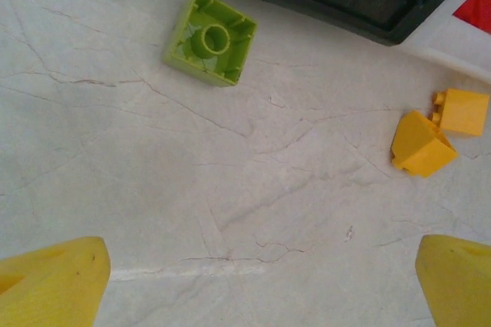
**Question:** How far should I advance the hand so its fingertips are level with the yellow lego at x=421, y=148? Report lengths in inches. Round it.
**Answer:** around 5 inches

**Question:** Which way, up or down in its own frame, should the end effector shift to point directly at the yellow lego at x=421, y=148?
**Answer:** down

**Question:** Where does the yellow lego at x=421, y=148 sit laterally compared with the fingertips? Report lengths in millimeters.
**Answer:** 107 millimeters to the right

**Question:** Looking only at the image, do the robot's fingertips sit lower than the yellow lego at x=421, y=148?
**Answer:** yes

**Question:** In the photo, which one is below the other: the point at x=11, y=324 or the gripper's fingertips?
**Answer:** the point at x=11, y=324

